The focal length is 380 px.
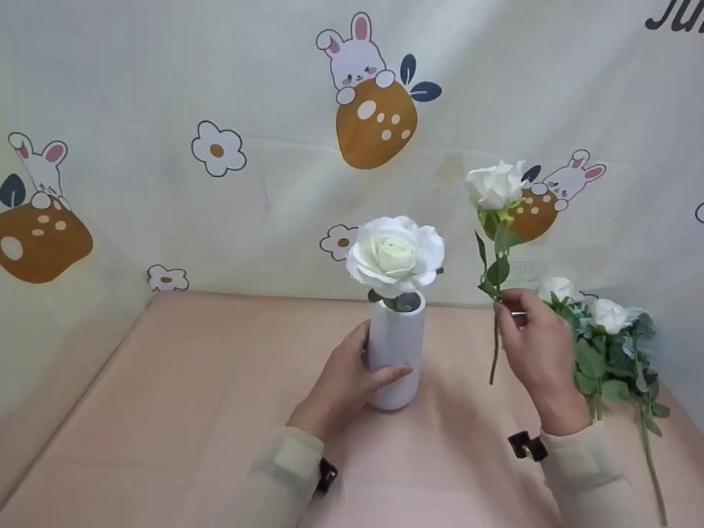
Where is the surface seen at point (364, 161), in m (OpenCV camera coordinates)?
(0.020, -0.156, 0.584)

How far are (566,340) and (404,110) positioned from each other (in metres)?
0.361

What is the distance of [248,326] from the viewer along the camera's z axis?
0.760m

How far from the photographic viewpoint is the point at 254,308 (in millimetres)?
809

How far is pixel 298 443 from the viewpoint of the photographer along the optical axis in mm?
453

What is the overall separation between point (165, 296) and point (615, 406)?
0.879 meters

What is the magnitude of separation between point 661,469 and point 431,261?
51.6cm

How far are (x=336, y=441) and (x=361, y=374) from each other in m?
0.134

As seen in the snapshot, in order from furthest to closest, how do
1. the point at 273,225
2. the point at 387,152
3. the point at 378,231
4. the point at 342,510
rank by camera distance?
the point at 273,225 > the point at 387,152 > the point at 342,510 > the point at 378,231

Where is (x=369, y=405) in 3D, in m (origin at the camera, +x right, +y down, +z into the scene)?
(0.029, 0.229, 0.620)

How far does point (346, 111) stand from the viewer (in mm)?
568

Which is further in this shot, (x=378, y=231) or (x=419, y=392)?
(x=419, y=392)

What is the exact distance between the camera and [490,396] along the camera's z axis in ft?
2.103

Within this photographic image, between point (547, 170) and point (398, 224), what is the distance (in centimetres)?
37.7

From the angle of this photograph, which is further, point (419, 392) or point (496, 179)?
point (419, 392)

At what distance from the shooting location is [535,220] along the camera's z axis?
2.217 ft

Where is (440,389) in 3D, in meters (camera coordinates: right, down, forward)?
(0.153, 0.216, 0.653)

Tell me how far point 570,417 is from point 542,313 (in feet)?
0.377

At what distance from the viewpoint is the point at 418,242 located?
37.1cm

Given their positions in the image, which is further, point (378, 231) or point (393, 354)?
point (393, 354)

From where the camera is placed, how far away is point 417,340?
0.543 m

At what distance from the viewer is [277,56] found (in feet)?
1.726

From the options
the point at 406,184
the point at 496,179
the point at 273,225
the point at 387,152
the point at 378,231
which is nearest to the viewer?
the point at 378,231
